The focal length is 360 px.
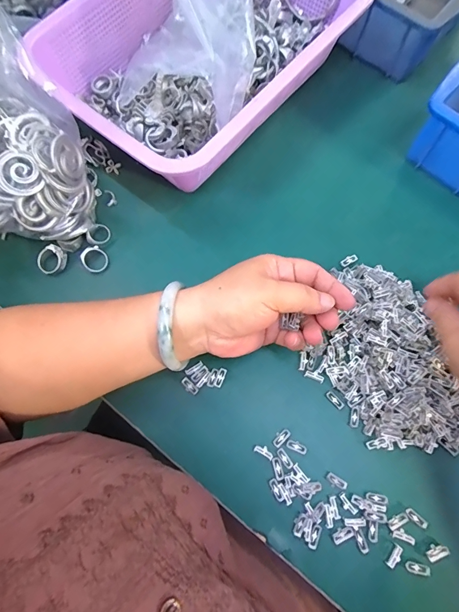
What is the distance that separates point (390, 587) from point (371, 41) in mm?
524

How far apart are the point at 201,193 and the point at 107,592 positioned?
32.8 centimetres

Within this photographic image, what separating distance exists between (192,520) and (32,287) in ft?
0.83

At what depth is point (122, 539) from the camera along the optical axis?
200 millimetres

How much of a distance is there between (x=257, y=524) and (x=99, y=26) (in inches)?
19.40

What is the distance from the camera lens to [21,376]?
0.26 meters

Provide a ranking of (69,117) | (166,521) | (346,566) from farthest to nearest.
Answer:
1. (69,117)
2. (346,566)
3. (166,521)

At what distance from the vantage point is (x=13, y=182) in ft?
0.99

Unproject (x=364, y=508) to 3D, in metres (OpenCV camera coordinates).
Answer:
(0.106, 0.159, 0.281)

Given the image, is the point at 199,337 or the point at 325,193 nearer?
the point at 199,337

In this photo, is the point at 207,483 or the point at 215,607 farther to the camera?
the point at 207,483

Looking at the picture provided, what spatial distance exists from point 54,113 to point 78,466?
286mm

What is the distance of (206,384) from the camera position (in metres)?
0.31

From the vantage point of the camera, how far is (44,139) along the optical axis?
11.92 inches

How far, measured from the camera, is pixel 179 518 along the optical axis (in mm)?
247

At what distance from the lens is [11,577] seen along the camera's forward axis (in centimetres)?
16.3

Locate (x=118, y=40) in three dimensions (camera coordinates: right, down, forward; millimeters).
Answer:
(-120, -286, 385)

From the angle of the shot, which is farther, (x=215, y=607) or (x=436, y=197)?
(x=436, y=197)

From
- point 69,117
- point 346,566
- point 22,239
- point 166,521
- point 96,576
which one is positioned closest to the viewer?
point 96,576

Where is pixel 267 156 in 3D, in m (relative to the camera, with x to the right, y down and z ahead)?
(0.042, -0.163, 0.391)

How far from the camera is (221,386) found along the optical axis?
316 mm

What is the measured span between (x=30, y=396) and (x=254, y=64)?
1.226 feet

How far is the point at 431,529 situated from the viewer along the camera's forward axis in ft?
0.92
